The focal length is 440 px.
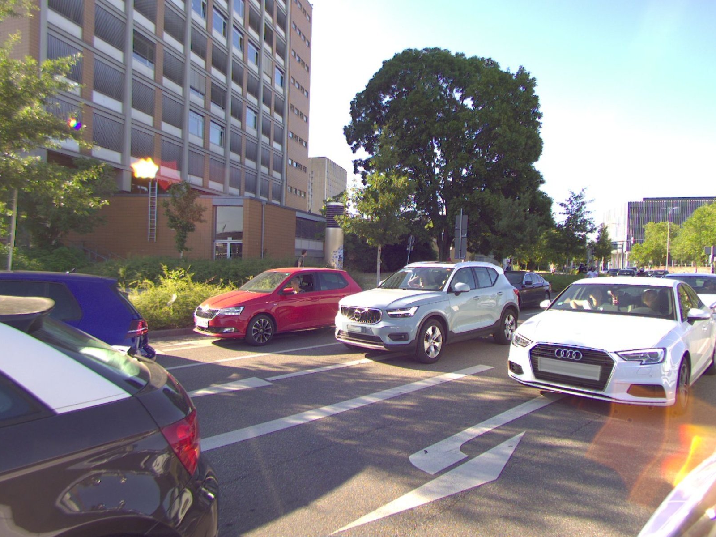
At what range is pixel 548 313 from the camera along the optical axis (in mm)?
5791

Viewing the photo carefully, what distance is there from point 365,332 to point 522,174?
99.0ft

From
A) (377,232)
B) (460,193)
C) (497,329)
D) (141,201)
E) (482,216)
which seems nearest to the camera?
(497,329)

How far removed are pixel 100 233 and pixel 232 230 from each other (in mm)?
8655

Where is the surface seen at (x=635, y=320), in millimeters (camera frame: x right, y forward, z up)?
(3072, 5093, -553)

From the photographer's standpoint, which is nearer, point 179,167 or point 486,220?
point 486,220

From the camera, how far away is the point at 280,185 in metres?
58.1

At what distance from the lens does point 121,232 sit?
28358 mm

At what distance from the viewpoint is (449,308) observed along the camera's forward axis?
7.50 m

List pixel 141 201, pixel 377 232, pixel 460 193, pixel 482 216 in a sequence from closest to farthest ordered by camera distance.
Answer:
pixel 377 232, pixel 141 201, pixel 460 193, pixel 482 216

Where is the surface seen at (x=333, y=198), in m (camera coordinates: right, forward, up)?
(-1.49, 26.96, 4.07)

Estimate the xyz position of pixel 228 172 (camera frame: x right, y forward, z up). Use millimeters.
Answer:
(-13457, 45521, 9620)

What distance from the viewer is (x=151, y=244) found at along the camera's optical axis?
2804 cm

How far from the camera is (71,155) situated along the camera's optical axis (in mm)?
27971

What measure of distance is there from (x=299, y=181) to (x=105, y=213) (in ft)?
131

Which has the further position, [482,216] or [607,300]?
[482,216]

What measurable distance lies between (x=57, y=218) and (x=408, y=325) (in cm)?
2578

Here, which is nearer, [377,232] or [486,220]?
[377,232]

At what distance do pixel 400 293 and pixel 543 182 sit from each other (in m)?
31.9

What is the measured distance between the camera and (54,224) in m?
24.5

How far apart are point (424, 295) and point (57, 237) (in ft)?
85.7

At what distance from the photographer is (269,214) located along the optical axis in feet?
95.9

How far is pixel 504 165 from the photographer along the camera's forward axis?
32.7 m
